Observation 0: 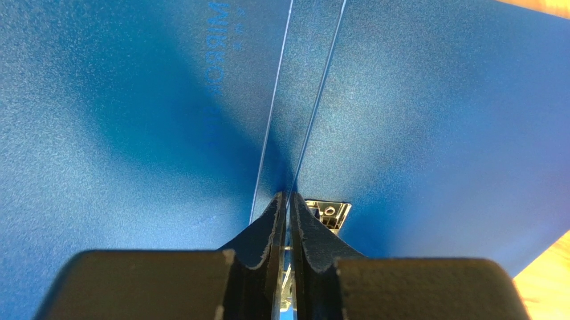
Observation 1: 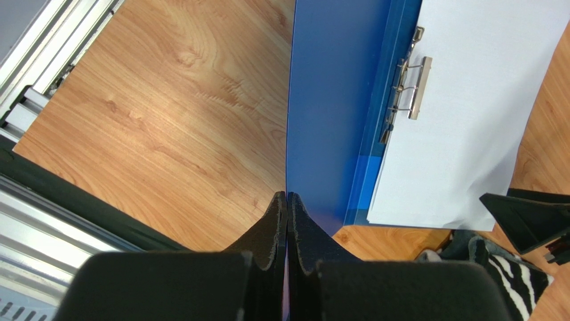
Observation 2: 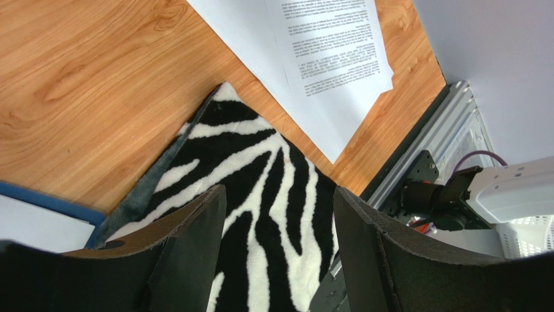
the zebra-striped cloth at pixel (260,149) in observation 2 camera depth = 31.7 cm
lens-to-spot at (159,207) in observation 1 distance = 31.0 cm
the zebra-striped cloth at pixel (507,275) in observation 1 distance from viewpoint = 43.6 cm
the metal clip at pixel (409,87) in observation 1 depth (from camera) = 33.5 cm
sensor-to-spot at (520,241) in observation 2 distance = 67.3 cm
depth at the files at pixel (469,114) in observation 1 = 37.6 cm
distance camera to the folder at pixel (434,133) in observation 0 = 14.1 cm
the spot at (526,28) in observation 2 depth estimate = 49.3 cm
